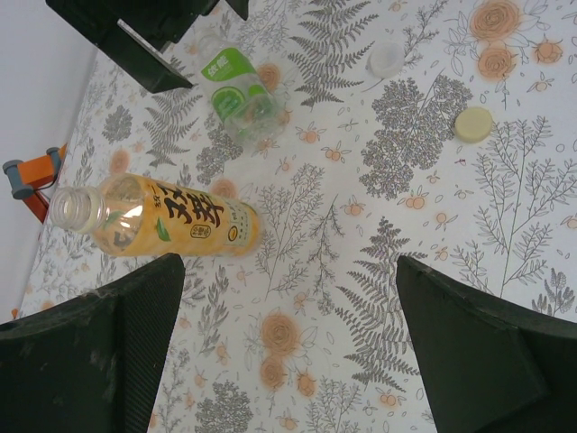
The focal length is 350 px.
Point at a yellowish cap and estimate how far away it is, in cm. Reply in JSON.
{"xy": [473, 124], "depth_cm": 30.9}
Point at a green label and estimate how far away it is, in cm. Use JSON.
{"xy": [229, 65], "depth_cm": 37.4}
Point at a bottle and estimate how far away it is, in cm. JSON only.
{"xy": [135, 216], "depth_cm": 24.3}
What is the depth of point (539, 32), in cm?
30.2
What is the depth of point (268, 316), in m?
0.383
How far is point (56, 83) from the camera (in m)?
0.567
